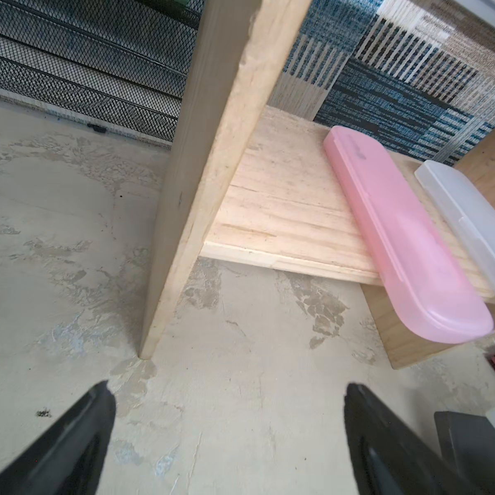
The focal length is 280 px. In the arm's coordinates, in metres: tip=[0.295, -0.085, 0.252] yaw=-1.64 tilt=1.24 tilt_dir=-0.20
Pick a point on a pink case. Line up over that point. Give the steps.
Pink case: at (439, 305)
Spot straight below the gripper: (141, 472)
Error right in the picture ≈ 0.150 m
Error up in the picture ≈ 0.067 m
Picture right, in the arm's axes = (cos(yaw), sin(yaw)) = (cos(-1.64), sin(-1.64)) = (-0.069, -0.998)
Picture up, in the arm's axes = (-sin(yaw), cos(yaw)) = (0.998, -0.069)
Move = error right × picture right + error up × picture up = 0.150 × (-0.069, -0.998) + 0.067 × (0.998, -0.069) = (0.057, -0.154) m
Target = tip + move = (0.295, -0.085) + (0.057, -0.154) = (0.352, -0.239) m
Distance to move = √(0.057² + (-0.154)²) = 0.164 m
Lined up before the move (within 0.02 m)? 0.164 ≥ 0.02, so no
